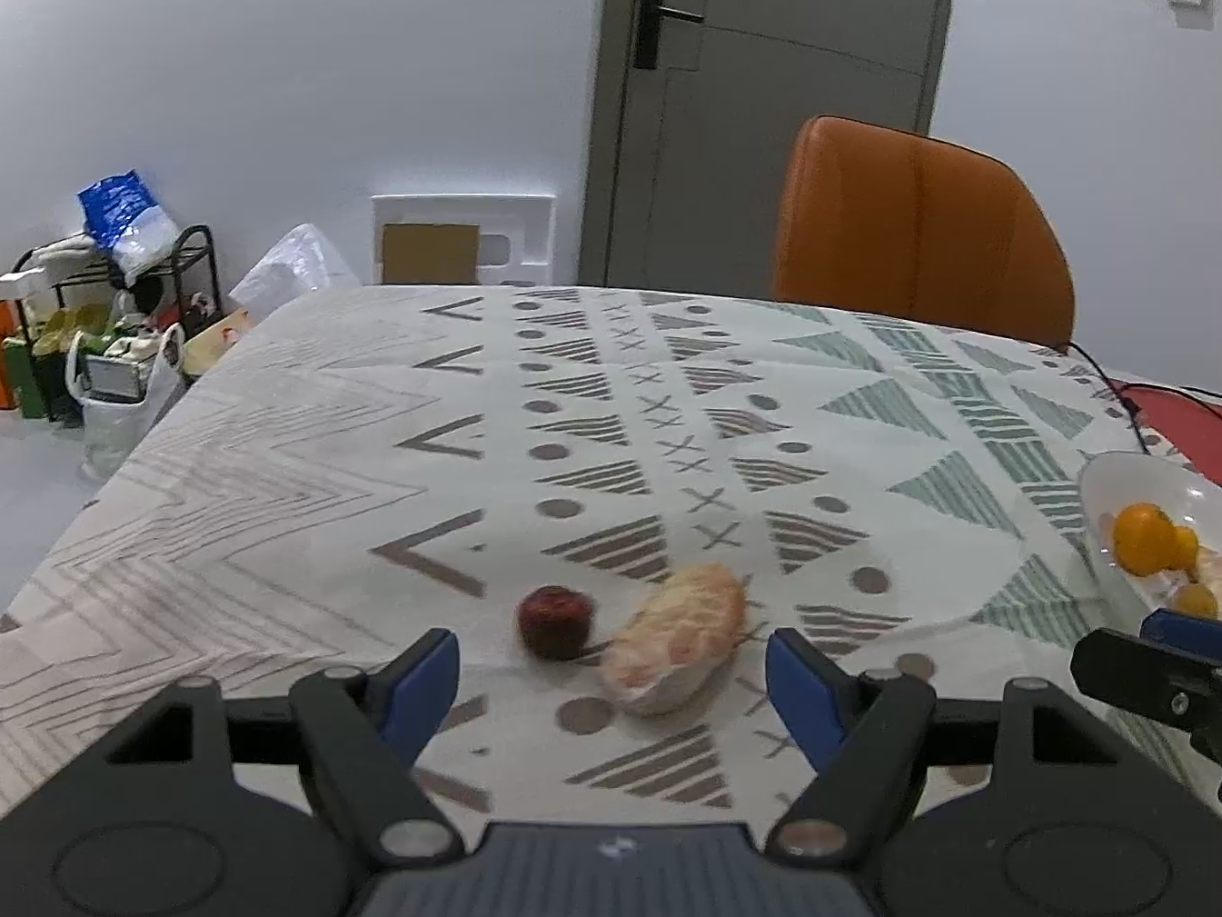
Now find how far the patterned tablecloth at pixel (460, 455) is from the rack at pixel (202, 252). In centimetres, please.
160.2 centimetres
Tell me if the small dark red fruit at pixel (555, 620) would slide into a 4.2 centimetres opening without touching the sides.
yes
Between the orange chair at pixel (922, 229) and the small dark red fruit at pixel (555, 620), which is nearer the lens?
the small dark red fruit
